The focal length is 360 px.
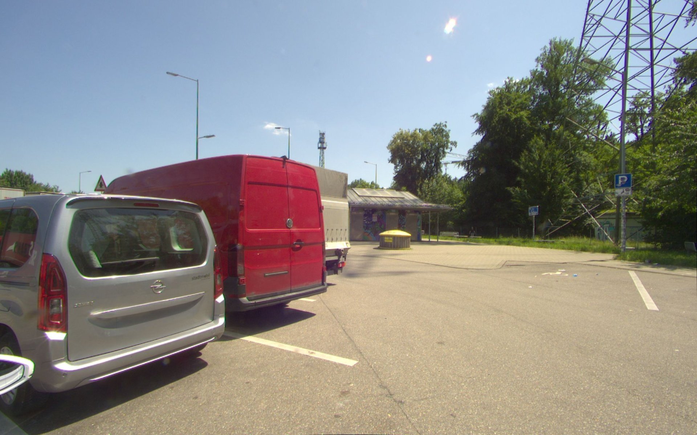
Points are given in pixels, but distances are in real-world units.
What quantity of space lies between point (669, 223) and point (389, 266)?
80.5 feet

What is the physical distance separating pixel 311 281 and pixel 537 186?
31864 millimetres

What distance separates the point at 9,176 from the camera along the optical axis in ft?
217

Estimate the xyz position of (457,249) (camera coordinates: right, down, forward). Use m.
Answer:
(6.58, 1.49, 21.59)

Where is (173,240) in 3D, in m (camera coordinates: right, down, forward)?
(-2.12, 0.19, 4.31)

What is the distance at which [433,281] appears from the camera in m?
9.89

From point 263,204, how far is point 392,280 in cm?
585

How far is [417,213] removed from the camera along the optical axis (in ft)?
99.9

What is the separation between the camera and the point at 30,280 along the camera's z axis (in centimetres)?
273

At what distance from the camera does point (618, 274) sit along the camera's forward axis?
11.5m

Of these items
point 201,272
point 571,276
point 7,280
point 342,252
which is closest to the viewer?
point 7,280

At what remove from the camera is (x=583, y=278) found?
34.3ft

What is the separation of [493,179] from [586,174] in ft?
47.9

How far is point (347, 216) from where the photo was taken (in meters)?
9.56

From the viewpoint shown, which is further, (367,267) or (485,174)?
(485,174)

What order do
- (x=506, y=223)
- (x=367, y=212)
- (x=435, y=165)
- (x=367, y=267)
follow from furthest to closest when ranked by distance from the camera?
1. (x=435, y=165)
2. (x=506, y=223)
3. (x=367, y=212)
4. (x=367, y=267)

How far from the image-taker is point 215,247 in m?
4.02

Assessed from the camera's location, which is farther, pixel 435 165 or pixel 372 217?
pixel 435 165

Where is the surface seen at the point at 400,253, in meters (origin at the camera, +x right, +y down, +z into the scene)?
(2.74, 1.51, 18.81)

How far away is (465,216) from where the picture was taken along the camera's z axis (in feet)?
202

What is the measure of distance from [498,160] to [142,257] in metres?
51.4

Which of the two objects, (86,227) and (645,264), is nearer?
(86,227)

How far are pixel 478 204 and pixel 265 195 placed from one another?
5171cm
